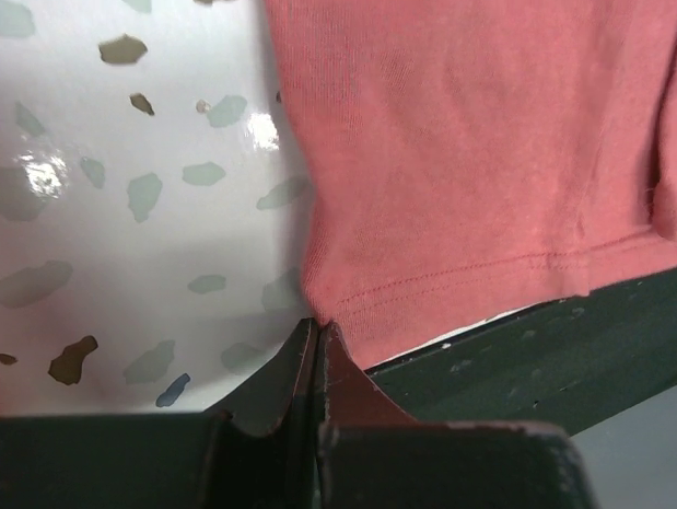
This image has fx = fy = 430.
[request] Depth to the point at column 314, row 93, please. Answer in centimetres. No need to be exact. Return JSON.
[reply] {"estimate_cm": 12}
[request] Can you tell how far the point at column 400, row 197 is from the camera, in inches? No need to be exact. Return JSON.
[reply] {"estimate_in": 5}
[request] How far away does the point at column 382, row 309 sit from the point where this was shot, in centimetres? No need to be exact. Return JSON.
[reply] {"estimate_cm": 15}
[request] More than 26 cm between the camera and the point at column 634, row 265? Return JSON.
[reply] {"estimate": false}
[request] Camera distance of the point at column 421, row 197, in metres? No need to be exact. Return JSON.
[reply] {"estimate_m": 0.14}
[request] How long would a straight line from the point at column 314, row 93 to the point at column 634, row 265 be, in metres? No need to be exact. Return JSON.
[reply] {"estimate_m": 0.17}
